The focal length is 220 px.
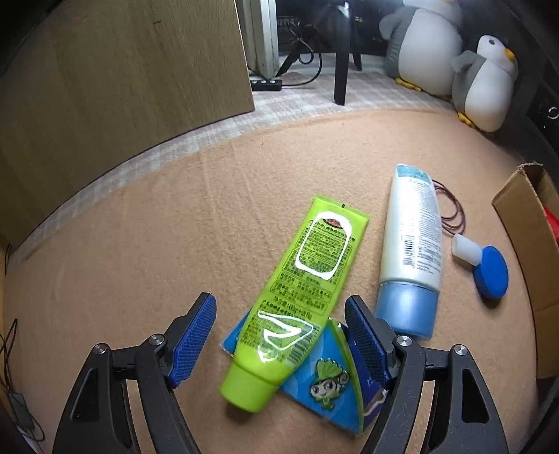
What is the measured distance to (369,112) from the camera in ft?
0.76

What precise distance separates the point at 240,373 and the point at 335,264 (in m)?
0.09

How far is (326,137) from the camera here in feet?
0.68

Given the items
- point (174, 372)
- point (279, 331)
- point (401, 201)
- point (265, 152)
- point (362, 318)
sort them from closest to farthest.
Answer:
point (174, 372) < point (362, 318) < point (279, 331) < point (401, 201) < point (265, 152)

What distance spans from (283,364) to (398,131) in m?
0.27

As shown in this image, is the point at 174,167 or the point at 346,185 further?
the point at 174,167

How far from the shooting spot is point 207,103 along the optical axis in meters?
0.21

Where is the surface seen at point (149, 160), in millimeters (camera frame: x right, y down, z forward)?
(-161, -97, 217)

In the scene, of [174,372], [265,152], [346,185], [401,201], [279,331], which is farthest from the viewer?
[265,152]

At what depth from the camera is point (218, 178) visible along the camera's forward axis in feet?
0.63

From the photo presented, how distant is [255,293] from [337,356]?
0.225 ft

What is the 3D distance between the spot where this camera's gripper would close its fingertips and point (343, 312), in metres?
0.04

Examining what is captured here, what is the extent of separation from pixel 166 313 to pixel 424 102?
470mm

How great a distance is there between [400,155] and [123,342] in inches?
12.58

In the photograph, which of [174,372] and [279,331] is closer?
[174,372]

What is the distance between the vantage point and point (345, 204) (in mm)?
168

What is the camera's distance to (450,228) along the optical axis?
0.511 feet

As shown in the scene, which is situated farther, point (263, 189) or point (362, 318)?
point (263, 189)

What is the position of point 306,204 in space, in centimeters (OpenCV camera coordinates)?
(2.1, -2.7, 17.2)

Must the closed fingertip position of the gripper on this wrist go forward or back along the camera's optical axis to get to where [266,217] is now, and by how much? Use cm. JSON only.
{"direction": "forward", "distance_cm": 3.9}

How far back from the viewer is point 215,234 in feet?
0.54

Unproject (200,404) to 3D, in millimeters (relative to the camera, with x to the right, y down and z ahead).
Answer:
(-56, 115, 110)

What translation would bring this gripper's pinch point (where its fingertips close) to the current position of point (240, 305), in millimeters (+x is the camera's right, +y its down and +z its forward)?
(-27, 11, 11)

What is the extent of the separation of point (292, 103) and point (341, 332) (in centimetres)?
26.8

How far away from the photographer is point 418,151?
0.20 m

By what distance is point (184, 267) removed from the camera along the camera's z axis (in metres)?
0.15

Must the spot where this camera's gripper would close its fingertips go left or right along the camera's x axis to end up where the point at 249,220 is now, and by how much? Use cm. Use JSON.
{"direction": "left", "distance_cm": 2.4}
